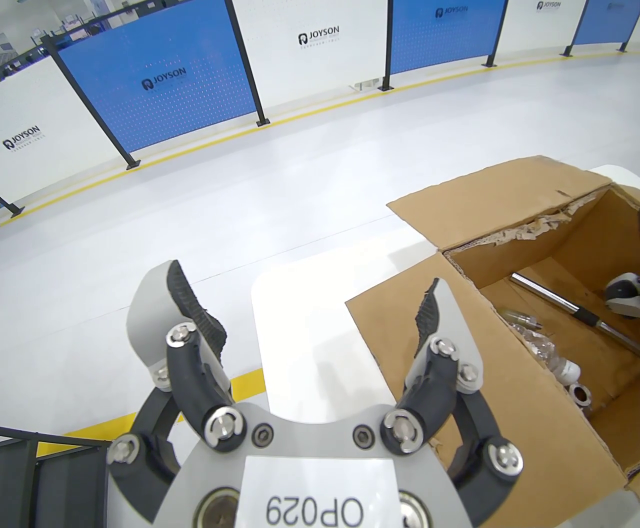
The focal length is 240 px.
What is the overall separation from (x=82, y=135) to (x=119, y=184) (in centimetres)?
56.4

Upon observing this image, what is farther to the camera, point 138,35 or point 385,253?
point 138,35

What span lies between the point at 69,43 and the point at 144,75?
0.58m

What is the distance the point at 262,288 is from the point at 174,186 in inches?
78.69

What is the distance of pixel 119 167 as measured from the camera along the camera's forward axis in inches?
93.38

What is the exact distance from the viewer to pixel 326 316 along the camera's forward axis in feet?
1.35

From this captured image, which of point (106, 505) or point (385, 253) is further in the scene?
point (106, 505)

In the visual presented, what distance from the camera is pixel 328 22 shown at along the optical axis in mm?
2022

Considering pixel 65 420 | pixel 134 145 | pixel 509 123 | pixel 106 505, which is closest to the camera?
pixel 106 505

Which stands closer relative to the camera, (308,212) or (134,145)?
(308,212)

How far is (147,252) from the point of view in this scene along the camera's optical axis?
154.2 cm

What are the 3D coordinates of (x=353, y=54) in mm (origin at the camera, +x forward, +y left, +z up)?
(2255, -416, 2113)

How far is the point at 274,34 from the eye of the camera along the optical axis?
6.529 feet

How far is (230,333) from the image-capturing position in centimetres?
112.3

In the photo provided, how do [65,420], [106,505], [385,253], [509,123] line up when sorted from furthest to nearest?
[509,123]
[65,420]
[106,505]
[385,253]

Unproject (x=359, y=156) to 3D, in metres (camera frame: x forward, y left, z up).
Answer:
(1.874, -0.386, 0.894)

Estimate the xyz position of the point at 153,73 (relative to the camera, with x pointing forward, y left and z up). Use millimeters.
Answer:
(1941, 1359, 1695)

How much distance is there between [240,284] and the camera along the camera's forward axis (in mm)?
1283

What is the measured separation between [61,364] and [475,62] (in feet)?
15.03

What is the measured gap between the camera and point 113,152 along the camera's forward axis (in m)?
2.27

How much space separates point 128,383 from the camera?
3.409ft

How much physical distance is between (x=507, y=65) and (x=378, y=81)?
5.586 feet

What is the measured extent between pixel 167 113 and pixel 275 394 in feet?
9.22
